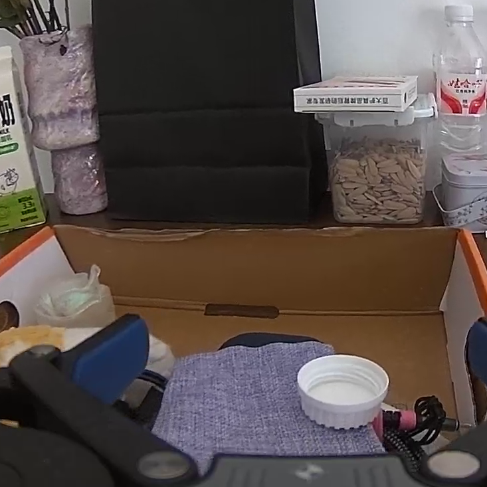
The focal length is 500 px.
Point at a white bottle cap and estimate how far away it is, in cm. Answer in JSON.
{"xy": [341, 390], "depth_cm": 20.9}
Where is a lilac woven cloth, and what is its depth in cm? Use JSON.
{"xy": [234, 399], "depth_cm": 21.9}
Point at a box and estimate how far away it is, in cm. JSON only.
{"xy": [396, 297], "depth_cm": 35.0}
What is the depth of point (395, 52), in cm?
56.6
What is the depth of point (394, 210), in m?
0.509
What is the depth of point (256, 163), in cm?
52.6
